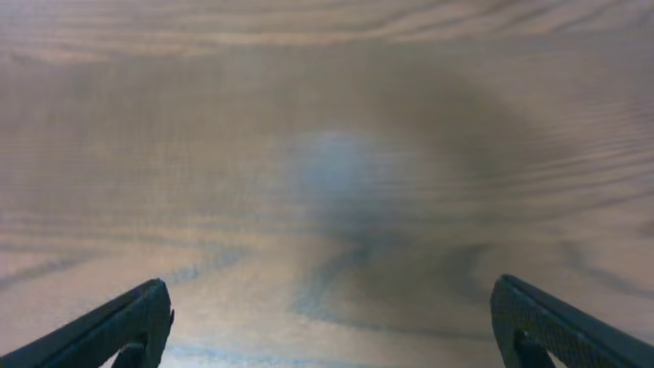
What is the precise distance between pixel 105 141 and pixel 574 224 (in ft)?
1.16

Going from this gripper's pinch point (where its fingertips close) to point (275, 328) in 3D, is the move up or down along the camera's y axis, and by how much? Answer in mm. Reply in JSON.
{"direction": "down", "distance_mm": 56}

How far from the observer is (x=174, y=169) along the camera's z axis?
25.3cm

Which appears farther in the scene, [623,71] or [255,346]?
[623,71]

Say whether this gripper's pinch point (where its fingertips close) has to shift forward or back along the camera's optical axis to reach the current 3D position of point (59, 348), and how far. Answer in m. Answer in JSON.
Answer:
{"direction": "back", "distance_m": 0.035}

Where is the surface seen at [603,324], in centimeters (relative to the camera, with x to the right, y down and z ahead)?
(5.5, 2.8, 6.5)

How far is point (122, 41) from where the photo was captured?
30.8cm

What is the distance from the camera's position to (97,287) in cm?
22.1

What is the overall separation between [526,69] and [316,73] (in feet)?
0.57

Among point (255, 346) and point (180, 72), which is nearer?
point (255, 346)

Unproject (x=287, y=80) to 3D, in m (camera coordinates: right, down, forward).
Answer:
(-0.031, -0.086, 0.279)

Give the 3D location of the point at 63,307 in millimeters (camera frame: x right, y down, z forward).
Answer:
(-172, 83, 217)

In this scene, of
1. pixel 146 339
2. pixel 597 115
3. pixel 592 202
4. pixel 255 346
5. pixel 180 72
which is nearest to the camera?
pixel 146 339

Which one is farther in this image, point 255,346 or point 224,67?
point 224,67

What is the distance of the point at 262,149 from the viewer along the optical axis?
0.26 meters

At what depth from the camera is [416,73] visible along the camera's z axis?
274mm

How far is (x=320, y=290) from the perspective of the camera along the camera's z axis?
21.2cm

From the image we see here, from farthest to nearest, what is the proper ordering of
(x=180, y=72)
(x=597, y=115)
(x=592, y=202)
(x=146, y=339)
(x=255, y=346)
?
(x=180, y=72) > (x=597, y=115) > (x=592, y=202) > (x=255, y=346) > (x=146, y=339)

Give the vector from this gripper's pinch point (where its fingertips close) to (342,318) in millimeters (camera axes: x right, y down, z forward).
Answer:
(12, 49, 110)

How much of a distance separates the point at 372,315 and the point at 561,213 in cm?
14.5

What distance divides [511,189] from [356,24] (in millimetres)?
193

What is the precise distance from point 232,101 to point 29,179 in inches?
6.63

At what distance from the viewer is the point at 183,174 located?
0.821 ft

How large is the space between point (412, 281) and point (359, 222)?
0.168ft

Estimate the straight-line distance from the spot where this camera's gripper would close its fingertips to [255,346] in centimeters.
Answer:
13.2

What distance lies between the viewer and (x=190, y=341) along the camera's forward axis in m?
0.20

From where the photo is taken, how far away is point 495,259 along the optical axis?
21.3 cm
